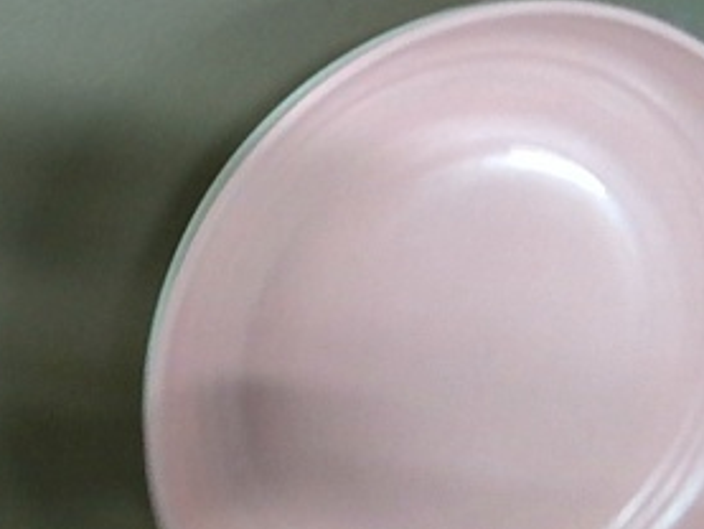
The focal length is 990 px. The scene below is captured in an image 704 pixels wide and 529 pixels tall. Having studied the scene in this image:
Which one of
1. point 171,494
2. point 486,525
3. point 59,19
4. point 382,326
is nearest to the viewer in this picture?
point 59,19

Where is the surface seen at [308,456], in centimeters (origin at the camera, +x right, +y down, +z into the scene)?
(-1.3, 5.2, 27.5)

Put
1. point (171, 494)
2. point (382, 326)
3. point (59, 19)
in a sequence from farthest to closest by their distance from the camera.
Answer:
point (382, 326)
point (171, 494)
point (59, 19)

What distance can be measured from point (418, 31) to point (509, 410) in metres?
0.118

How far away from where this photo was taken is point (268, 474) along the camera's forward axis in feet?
0.887

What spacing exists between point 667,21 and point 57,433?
20.5 cm

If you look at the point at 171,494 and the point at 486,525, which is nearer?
the point at 171,494

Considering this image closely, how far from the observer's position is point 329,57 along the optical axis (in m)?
0.256

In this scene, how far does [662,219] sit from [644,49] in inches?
2.14

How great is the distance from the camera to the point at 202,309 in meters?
0.246

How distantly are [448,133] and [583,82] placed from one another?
39 millimetres

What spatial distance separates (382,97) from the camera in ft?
0.822

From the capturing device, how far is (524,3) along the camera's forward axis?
24.7 cm

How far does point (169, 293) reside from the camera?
9.25 inches

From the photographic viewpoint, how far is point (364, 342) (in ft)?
0.894

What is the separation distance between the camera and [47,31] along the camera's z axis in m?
0.229

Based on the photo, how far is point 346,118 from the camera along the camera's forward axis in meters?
0.247

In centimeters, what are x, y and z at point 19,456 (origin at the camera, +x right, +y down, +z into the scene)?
(-8.8, 5.1, 25.4)

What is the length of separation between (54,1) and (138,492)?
13.3 centimetres

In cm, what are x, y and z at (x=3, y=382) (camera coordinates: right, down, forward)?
(-9.0, 3.1, 24.8)

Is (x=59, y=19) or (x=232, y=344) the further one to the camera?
(x=232, y=344)

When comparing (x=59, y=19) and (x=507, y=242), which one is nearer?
(x=59, y=19)

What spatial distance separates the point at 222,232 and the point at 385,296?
5.3cm
